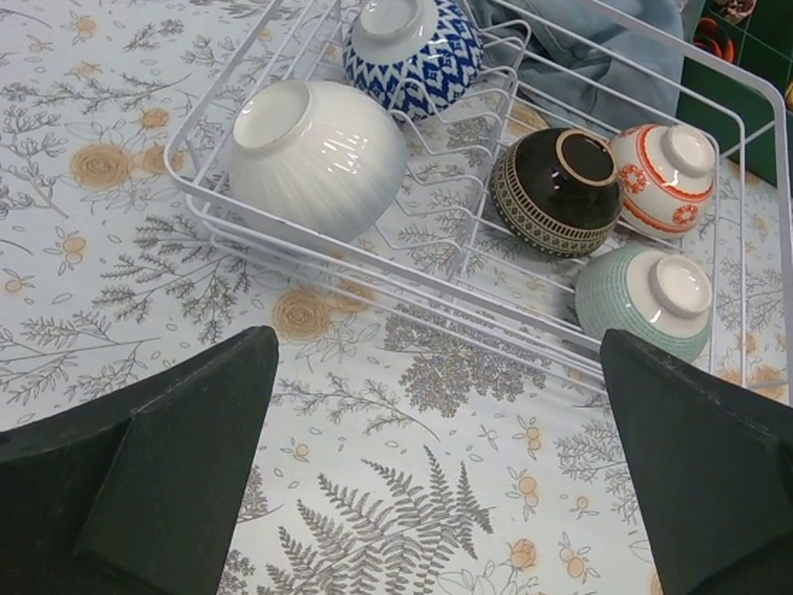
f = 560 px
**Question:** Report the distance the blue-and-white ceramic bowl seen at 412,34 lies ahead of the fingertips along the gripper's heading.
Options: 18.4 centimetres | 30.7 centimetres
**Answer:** 30.7 centimetres

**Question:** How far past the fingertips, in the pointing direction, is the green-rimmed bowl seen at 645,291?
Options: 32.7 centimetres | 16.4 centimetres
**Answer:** 16.4 centimetres

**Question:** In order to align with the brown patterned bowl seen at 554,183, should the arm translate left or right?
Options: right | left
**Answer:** right

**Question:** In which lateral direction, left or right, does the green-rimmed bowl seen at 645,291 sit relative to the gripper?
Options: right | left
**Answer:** right

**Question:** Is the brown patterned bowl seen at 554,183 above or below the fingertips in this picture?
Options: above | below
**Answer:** above

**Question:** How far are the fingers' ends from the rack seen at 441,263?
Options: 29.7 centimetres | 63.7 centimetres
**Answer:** 29.7 centimetres

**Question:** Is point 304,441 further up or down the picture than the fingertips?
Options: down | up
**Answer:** down

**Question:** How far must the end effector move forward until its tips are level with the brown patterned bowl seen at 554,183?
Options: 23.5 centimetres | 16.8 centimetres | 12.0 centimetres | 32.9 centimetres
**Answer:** 23.5 centimetres

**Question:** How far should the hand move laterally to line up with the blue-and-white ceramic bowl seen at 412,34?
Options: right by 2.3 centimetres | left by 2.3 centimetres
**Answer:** left by 2.3 centimetres

